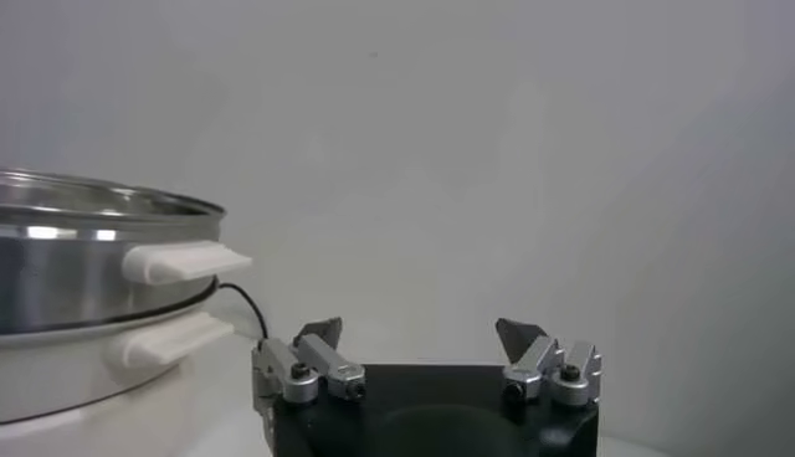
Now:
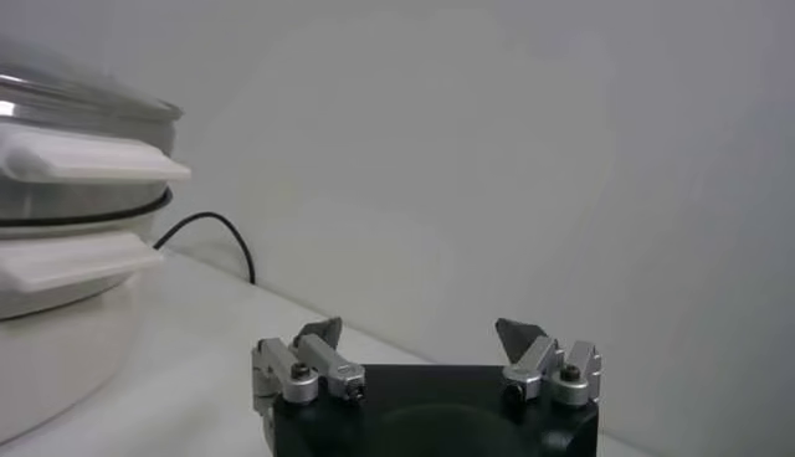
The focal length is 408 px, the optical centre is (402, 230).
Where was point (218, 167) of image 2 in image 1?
[226, 241]
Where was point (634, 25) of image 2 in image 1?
[563, 105]
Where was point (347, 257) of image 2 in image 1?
[352, 309]
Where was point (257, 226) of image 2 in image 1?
[267, 290]
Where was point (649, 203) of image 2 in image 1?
[595, 239]
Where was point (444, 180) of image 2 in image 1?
[429, 236]
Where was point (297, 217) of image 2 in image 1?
[304, 279]
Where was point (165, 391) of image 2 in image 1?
[224, 443]
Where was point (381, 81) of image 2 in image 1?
[369, 158]
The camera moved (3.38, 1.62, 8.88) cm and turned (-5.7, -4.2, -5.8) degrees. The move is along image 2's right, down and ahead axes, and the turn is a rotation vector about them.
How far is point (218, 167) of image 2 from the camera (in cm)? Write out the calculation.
Match in image 1: (226, 241)
Lens distortion: small
Corrected for the turn = (226, 241) rotated by (5.7, 4.2, 5.8) degrees = (262, 185)
Disparity in x = 262 - 218 = 44 px
Pixels from centre = 262 - 402 = -140 px
Depth = (focal length * move right - pixels from centre * move ahead) / disparity = (408 * 3.38 - (-140) * 8.88) / 44 = (1379.04 - (-1243.2)) / 44 = 2622.24 / 44 = 59.6 cm
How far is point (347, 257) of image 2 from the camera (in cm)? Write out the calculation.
Match in image 1: (352, 309)
Lens distortion: small
Corrected for the turn = (352, 309) rotated by (5.7, 4.2, 5.8) degrees = (377, 263)
Disparity in x = 377 - 347 = 30 px
Pixels from centre = 377 - 402 = -25 px
Depth = (focal length * move right - pixels from centre * move ahead) / disparity = (408 * 3.38 - (-25) * 8.88) / 30 = (1379.04 - (-222)) / 30 = 1601.04 / 30 = 53.4 cm
